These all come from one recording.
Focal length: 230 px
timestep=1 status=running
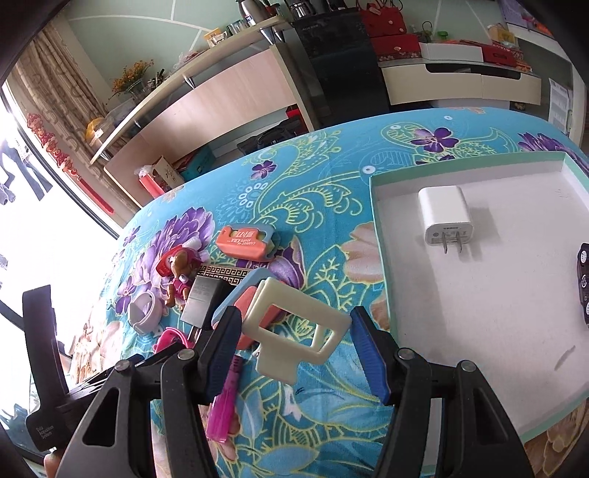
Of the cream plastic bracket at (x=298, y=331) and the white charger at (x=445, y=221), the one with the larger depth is the cream plastic bracket.
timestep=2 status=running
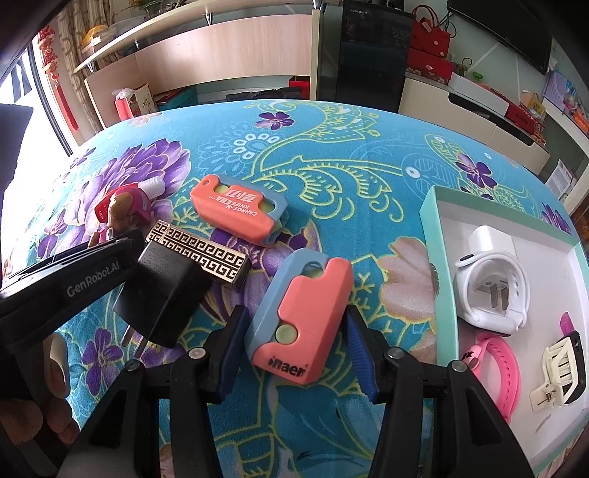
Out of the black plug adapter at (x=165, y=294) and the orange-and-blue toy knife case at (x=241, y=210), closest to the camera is the black plug adapter.
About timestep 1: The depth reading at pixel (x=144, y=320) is 217 millimeters.
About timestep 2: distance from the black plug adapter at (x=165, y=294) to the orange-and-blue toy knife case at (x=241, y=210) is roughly 69 millimeters
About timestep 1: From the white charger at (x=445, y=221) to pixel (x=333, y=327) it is 112 millimeters.
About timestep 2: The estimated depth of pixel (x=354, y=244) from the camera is 146 millimeters.
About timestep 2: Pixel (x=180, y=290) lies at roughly 105 millimeters from the camera.
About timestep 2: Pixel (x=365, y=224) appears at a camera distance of 154 millimeters.
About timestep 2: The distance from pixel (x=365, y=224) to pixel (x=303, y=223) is 44 millimeters.
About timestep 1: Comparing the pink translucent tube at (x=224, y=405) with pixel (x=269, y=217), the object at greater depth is pixel (x=269, y=217).
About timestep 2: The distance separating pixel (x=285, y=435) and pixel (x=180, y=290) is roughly 93 millimeters.
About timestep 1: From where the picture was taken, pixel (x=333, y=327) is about 112 millimeters away.
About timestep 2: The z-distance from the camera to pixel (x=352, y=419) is 89 millimeters.
